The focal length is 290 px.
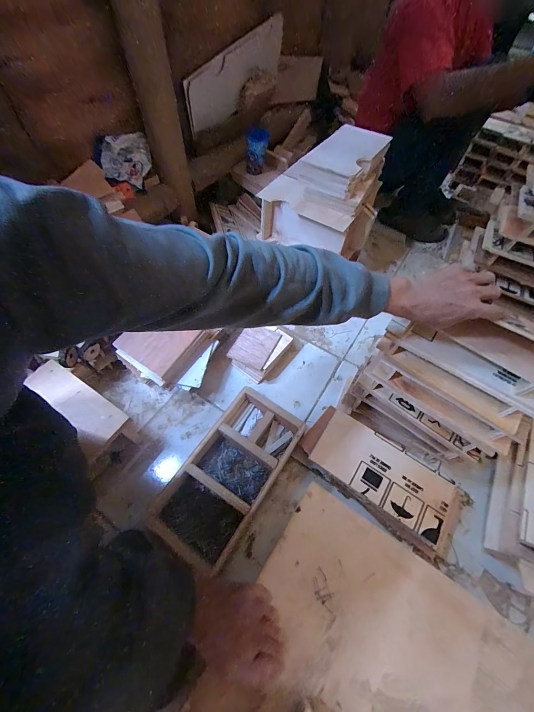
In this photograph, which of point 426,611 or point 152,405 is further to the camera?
point 152,405

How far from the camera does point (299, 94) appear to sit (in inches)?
40.20

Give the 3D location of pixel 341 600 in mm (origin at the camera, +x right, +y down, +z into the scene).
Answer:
(107, 352, 416)

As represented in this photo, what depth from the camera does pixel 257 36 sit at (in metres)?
0.654

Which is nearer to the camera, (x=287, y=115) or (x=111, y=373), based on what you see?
(x=111, y=373)

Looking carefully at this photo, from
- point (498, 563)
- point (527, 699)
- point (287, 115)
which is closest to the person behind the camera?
point (527, 699)

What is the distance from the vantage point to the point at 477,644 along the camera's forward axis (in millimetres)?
398

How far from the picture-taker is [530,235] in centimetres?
59.7

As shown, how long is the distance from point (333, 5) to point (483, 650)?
4.219 ft

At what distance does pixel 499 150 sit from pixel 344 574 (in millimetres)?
1576

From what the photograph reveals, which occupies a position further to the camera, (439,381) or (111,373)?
(111,373)

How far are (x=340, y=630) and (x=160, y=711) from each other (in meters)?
0.237

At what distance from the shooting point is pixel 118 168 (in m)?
0.688

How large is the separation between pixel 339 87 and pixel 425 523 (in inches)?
53.85

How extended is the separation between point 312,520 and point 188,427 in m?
0.338

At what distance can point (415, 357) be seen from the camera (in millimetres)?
505

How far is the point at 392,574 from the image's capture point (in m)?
0.432

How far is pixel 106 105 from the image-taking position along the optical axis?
53.9 centimetres

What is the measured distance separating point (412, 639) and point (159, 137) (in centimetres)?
109.7

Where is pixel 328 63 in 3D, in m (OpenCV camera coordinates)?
(0.196, -0.930, 0.919)

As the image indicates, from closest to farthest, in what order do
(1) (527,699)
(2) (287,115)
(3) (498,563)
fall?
(1) (527,699)
(3) (498,563)
(2) (287,115)

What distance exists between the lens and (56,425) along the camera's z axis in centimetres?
39.8

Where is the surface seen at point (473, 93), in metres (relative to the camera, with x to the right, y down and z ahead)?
(0.609, -0.776, 0.855)
